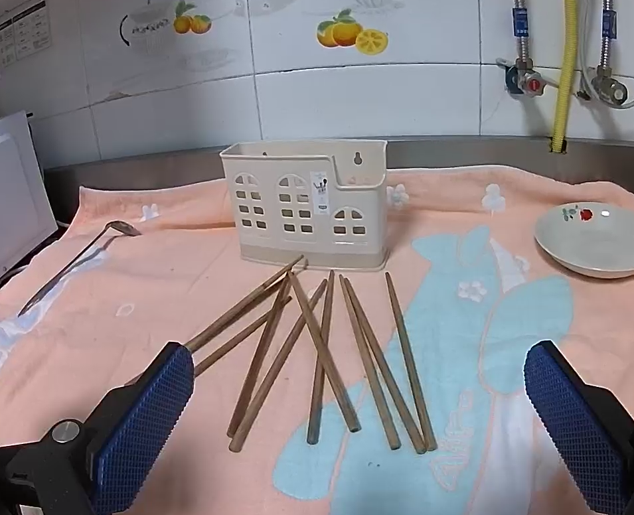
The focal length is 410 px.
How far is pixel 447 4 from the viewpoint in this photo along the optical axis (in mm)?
464

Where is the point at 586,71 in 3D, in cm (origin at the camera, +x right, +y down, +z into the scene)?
(38.1, -26.3, 44.5)

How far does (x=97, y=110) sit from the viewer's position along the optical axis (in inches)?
24.80

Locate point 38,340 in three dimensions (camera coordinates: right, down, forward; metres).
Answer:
(-0.347, 0.107, 0.413)

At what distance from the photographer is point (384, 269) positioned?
48.9cm

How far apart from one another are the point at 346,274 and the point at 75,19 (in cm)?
64.7

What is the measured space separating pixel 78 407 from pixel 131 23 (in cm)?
56.9

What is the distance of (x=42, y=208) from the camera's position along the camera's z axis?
2.096 feet

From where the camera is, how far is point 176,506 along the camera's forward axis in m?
0.244

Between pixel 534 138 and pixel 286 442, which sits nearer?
pixel 286 442

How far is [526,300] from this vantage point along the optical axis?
39.6 cm

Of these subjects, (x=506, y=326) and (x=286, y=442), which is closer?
(x=286, y=442)

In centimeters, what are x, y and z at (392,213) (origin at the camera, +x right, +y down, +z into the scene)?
(11.1, -6.5, 59.9)

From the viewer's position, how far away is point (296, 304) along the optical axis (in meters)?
0.444

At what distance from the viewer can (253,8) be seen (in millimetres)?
510

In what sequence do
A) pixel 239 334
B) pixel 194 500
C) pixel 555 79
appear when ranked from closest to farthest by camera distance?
1. pixel 194 500
2. pixel 239 334
3. pixel 555 79

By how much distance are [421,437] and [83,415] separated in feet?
0.982

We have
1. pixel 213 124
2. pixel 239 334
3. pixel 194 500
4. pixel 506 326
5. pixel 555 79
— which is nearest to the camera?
pixel 194 500

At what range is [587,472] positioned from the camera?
0.216ft

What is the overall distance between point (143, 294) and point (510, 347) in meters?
0.424

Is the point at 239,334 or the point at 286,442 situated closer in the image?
the point at 286,442

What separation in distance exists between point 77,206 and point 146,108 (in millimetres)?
257

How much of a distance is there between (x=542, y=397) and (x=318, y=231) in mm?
393
